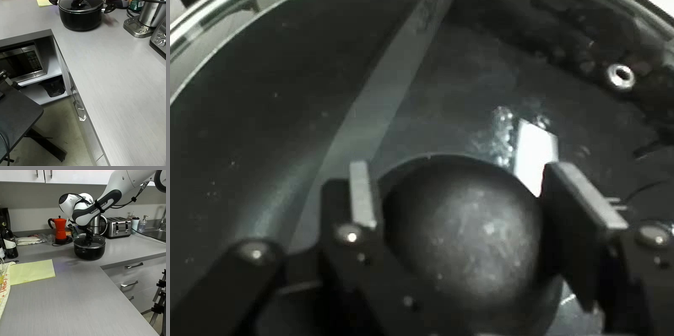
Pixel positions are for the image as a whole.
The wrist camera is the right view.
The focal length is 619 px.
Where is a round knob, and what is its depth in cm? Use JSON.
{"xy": [466, 240], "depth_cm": 15.3}
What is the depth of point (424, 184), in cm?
16.2
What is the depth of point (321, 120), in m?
0.223
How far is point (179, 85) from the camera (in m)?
0.217
